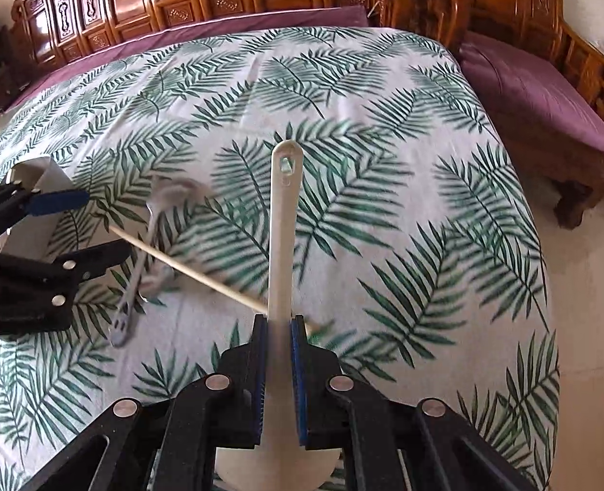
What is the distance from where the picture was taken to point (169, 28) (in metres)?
0.939

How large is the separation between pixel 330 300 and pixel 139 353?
140mm

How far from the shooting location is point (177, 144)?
0.954ft

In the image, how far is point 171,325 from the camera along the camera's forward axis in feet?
0.624

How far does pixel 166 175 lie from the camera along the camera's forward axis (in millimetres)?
266

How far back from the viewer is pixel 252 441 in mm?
62

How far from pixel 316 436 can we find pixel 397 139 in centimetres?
27.6

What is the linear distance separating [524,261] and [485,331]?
0.078 meters

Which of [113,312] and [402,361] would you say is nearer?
[402,361]

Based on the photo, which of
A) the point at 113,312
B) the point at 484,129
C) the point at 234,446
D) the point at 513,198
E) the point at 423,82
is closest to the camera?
the point at 234,446

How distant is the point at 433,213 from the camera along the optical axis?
22.7cm

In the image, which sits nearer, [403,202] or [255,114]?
[403,202]

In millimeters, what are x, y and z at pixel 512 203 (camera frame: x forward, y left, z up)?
(230, -201, 41)

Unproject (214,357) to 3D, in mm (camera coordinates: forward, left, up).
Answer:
(178, 56, -73)

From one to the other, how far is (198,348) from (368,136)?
9.50 inches

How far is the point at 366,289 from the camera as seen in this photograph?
0.198 m

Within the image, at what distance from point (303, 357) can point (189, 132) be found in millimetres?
292

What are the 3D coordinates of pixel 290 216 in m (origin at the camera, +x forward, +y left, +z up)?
(0.137, 0.005, 0.013)

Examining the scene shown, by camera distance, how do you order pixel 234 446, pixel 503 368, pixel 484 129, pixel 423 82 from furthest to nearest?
pixel 423 82 > pixel 484 129 > pixel 503 368 > pixel 234 446

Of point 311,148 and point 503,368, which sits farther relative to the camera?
point 311,148

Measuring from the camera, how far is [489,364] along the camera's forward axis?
0.163m

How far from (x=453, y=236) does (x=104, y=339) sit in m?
0.284

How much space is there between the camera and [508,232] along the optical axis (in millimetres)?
214
